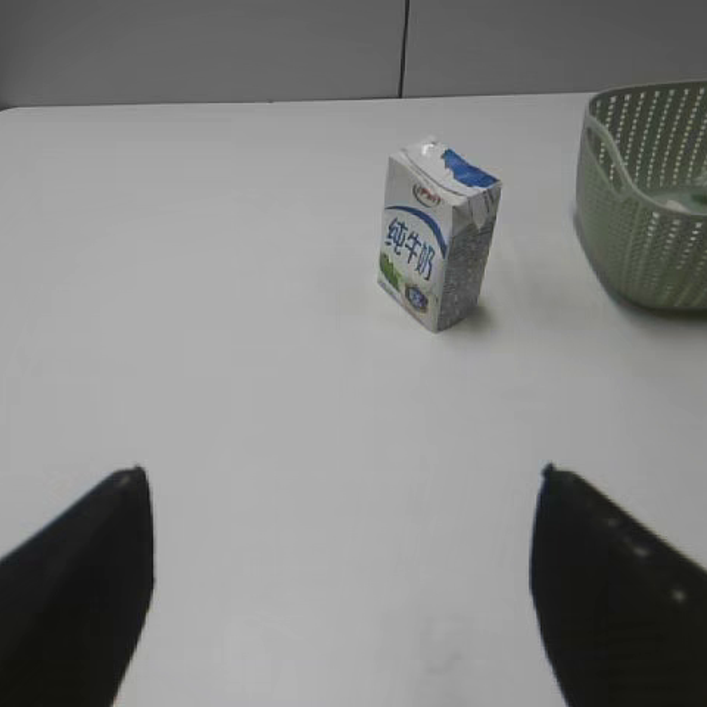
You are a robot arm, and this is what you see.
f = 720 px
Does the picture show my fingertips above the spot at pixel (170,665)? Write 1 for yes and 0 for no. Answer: 1.
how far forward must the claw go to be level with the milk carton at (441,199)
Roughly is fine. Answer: Roughly 0.33 meters ahead of the tips.
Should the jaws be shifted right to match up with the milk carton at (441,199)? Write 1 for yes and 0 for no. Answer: 1
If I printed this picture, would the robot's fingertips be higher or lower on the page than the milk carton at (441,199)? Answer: The robot's fingertips are lower in the picture.
